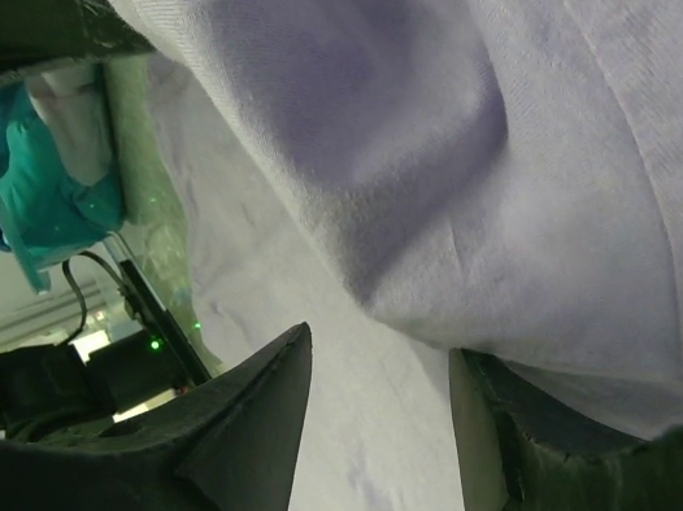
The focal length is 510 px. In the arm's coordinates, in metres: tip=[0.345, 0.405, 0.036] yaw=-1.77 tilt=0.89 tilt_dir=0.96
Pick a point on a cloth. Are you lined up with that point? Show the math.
Cloth: at (377, 496)
Spot straight below the gripper: (419, 315)
Error right in the picture ~ -0.031 m
Error up in the picture ~ -0.129 m
Picture right, in the arm's axes = (cos(yaw), sin(yaw)) = (cos(-1.77), sin(-1.77)) = (-0.198, -0.980)
Picture up, in the arm's axes = (-sin(yaw), cos(yaw)) = (0.980, -0.198)
Move = error right * picture right + error up * picture up = -0.031 * (-0.198, -0.980) + (-0.129) * (0.980, -0.198) = (-0.120, 0.056) m
Target = tip + move = (0.345, 0.405) + (-0.120, 0.056) = (0.225, 0.461) m
Distance to move = sqrt((-0.120)**2 + 0.056**2) = 0.132 m
Lined up (within 0.02 m)? 0.132 >= 0.02, so no
